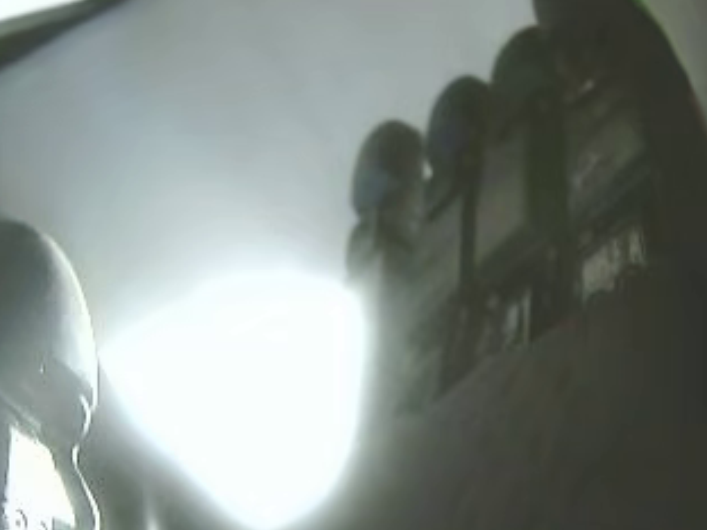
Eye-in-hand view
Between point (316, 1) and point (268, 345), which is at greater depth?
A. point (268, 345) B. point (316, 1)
A

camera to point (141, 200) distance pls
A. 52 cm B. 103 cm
A

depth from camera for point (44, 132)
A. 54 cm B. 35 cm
A

